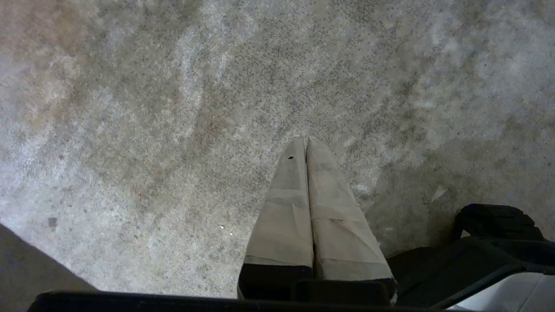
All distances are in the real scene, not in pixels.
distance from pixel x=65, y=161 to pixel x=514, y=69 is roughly 833 millimetres
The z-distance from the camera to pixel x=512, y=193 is 517 millimetres.
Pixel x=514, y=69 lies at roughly 475 millimetres from the camera.
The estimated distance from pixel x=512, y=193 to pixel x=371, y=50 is 375 millimetres.
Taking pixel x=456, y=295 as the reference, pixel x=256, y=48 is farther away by 191 millimetres.
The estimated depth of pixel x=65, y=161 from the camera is 535 millimetres.
